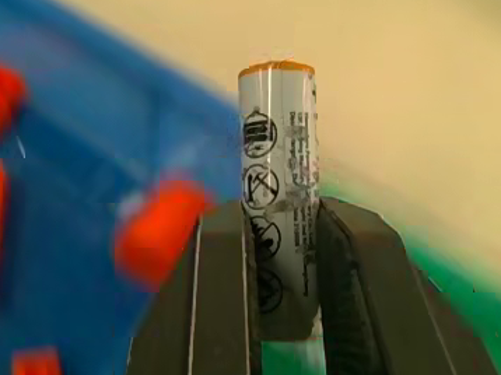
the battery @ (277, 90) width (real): 0.5 in
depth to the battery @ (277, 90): 3.6 in
